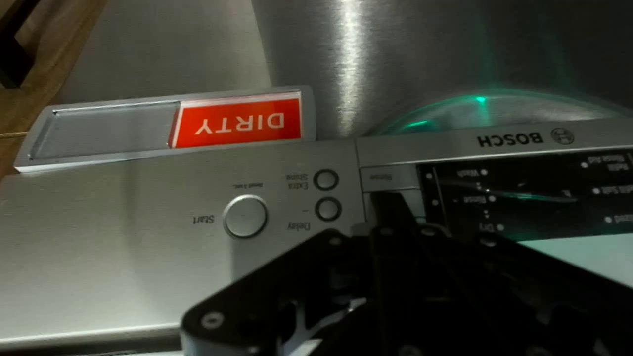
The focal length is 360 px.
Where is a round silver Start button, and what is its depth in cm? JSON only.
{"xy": [246, 216], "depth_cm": 18.1}
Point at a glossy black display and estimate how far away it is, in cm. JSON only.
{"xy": [544, 207], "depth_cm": 17.7}
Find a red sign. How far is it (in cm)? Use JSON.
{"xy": [240, 121], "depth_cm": 22.6}
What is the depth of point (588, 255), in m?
0.167
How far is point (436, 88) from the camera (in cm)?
24.5
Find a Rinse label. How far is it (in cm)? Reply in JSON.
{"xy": [390, 177], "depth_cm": 18.7}
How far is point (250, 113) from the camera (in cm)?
22.9
